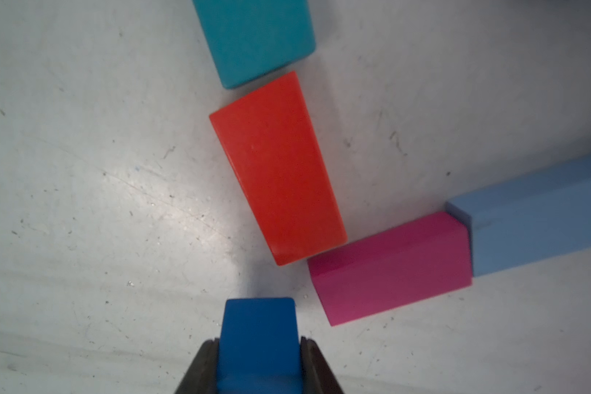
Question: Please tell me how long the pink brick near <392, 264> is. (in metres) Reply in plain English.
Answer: Based on the photo, the length of the pink brick near <392, 264> is estimated at 0.058m.

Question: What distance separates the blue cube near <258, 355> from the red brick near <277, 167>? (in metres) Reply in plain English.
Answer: The blue cube and the red brick near <277, 167> are 0.059m apart.

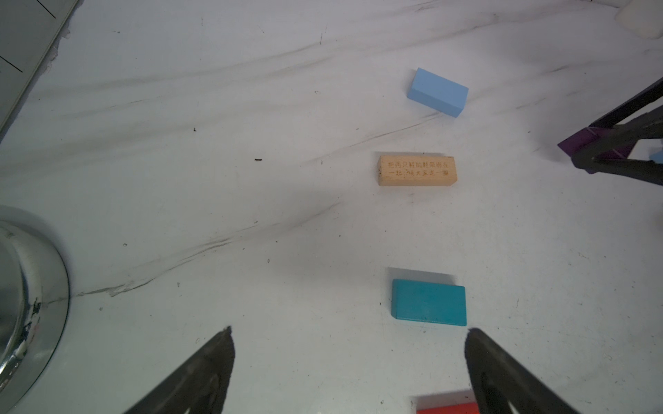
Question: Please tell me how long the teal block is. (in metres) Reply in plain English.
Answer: Based on the photo, the length of the teal block is estimated at 0.062m.

